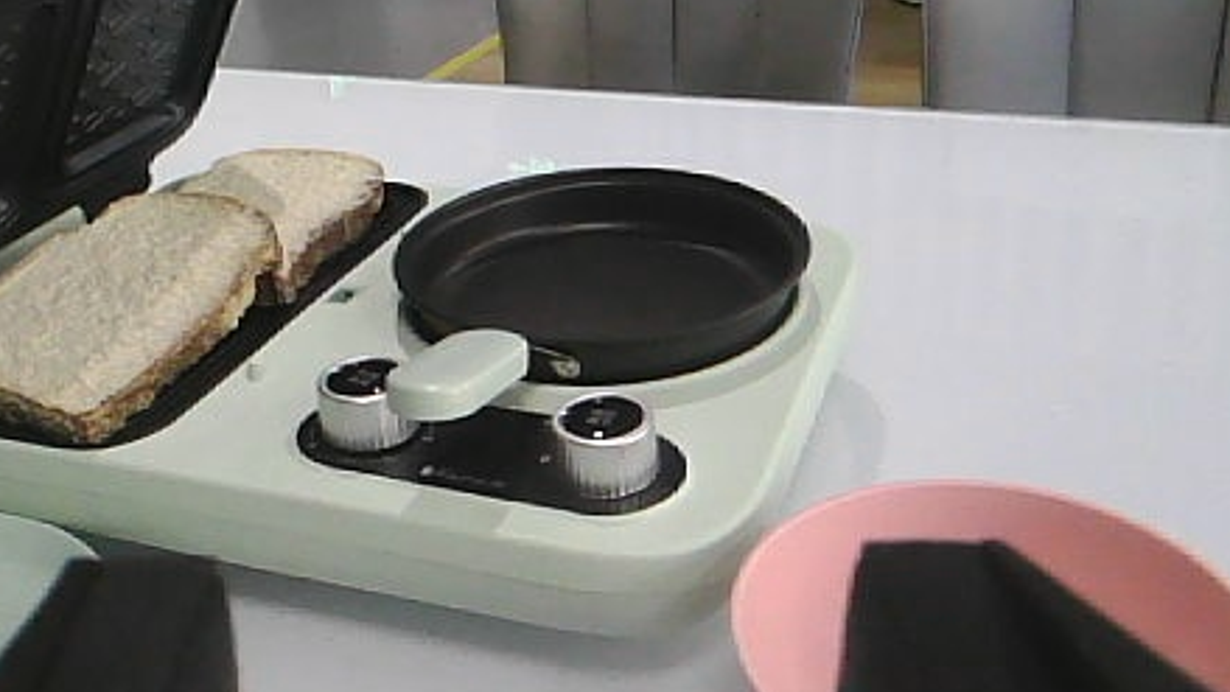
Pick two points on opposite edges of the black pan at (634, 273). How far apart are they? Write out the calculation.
True span ≈ 15.5 cm
Opposite edges: (396, 275), (799, 275)
Apparent span = 799 − 396 = 403 px
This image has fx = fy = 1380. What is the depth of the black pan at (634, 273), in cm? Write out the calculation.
Depth = focal length × true span / apparent span = 1380 × 15.5 / 403 = 53.1 cm
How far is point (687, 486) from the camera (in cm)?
42.3
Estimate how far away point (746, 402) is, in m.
0.464
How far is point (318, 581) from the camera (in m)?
0.487
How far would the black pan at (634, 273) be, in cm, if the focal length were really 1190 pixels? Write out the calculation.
Depth = focal length × true span / apparent span = 1190 × 15.5 / 403 = 45.8 cm
